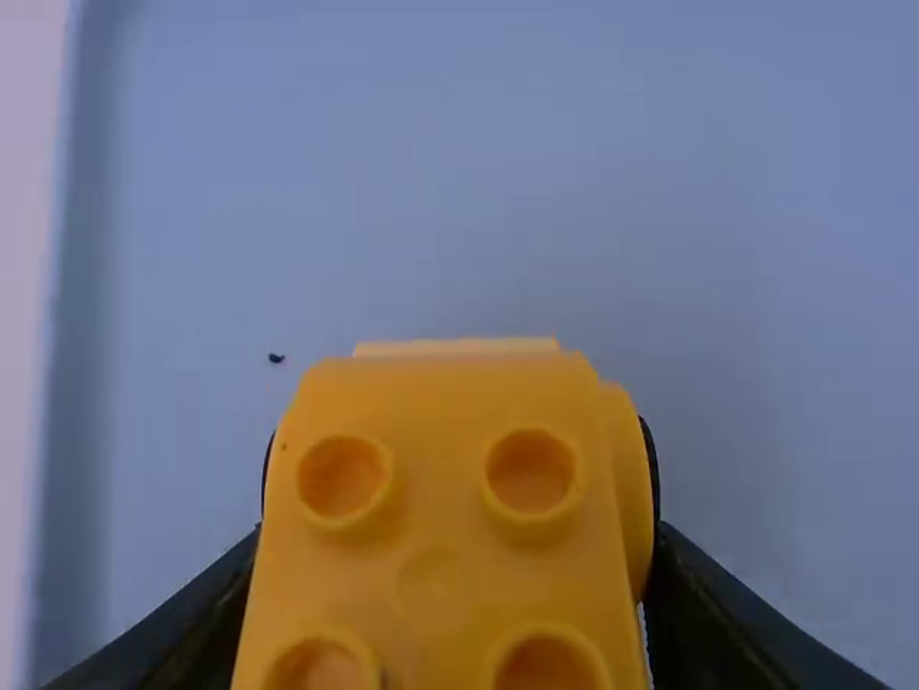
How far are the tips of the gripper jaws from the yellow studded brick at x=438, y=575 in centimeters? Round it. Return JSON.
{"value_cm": 3}

